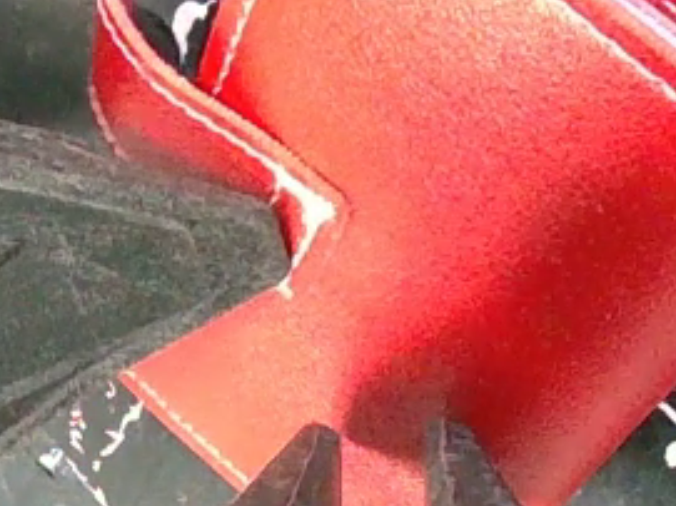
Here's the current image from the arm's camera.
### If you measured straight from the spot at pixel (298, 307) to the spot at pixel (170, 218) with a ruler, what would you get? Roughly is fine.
26mm.

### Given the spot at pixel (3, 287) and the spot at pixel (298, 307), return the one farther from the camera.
The spot at pixel (298, 307).

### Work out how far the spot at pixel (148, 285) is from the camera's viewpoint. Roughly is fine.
133mm.

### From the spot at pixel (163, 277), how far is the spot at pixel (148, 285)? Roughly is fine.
2mm.

